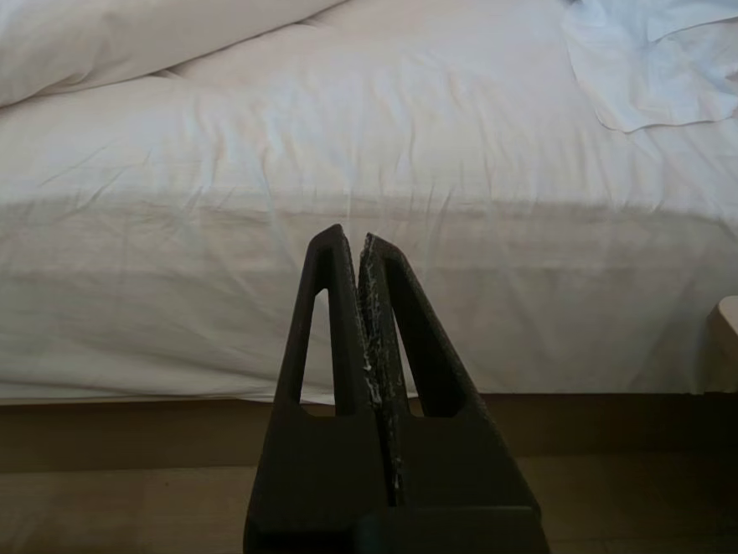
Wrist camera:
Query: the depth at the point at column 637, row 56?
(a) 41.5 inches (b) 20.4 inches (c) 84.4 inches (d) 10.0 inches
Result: (b)
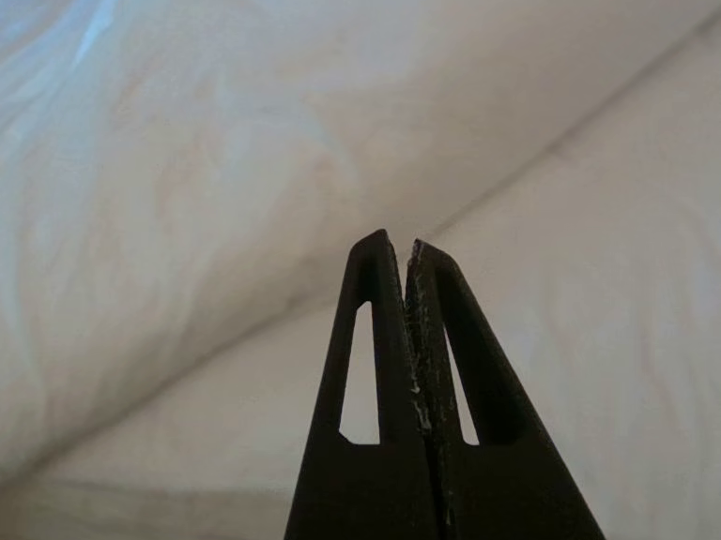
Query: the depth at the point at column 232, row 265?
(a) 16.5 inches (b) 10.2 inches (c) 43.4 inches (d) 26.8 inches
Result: (a)
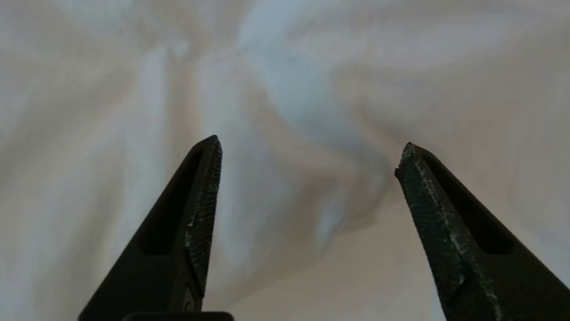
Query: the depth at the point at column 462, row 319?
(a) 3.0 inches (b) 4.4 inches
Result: (a)
